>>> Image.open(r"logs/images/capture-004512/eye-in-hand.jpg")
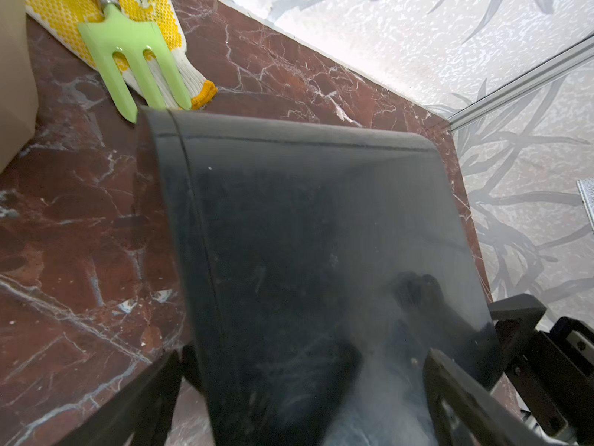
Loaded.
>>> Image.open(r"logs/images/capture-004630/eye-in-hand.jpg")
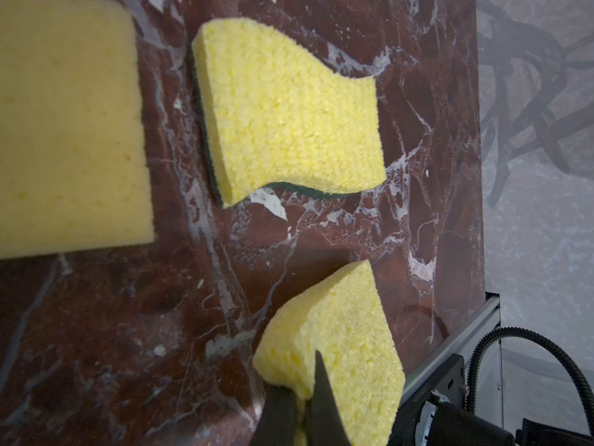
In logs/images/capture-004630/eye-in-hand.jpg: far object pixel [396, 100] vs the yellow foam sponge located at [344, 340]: pixel [396, 100]
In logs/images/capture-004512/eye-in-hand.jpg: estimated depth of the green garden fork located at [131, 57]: 9.7in
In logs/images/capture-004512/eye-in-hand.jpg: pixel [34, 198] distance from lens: 7.7in
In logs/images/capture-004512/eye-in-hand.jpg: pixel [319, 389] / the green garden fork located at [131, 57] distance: 12.2in
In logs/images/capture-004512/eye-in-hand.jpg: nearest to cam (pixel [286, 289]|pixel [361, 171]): pixel [286, 289]
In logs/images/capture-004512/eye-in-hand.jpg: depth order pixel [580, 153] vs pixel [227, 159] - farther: pixel [580, 153]
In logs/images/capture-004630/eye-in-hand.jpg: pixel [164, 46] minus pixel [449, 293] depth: -7.7in
